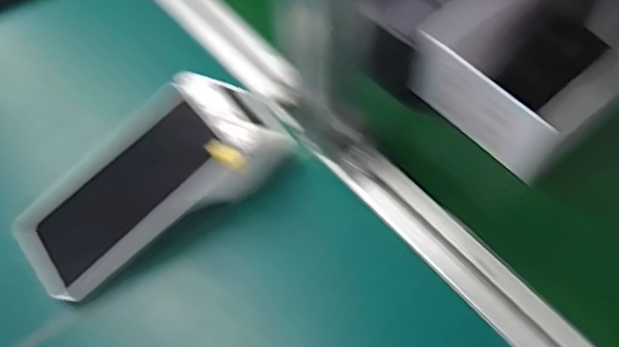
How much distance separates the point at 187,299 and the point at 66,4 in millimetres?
356

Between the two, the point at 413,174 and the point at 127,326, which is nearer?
the point at 127,326

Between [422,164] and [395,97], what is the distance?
71 millimetres

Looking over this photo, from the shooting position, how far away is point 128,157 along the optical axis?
0.454 meters

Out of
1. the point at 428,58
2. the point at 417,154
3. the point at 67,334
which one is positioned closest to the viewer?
the point at 67,334

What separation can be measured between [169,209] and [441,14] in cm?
26.4

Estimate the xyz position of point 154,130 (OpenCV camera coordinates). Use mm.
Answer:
(-121, -34, 455)

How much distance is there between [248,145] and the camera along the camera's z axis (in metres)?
0.427

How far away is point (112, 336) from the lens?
42.3 centimetres

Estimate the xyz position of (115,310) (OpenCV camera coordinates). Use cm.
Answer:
(-14.3, 10.2, 43.2)

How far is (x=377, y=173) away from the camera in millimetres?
475

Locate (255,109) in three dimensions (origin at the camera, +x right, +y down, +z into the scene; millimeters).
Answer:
(-44, -52, 475)

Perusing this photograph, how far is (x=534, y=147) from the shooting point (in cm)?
45.2

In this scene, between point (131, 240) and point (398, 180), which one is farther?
point (398, 180)

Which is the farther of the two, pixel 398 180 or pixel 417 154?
pixel 417 154

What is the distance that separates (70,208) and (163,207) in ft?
0.282

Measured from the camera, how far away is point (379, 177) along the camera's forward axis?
0.474 m

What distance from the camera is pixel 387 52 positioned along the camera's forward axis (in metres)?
0.518

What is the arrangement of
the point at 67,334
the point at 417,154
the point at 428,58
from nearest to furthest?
the point at 67,334 < the point at 428,58 < the point at 417,154

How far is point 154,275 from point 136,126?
0.116 meters

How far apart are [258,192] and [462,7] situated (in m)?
0.223

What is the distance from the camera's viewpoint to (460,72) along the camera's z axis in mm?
455

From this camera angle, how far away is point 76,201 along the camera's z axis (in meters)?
0.453
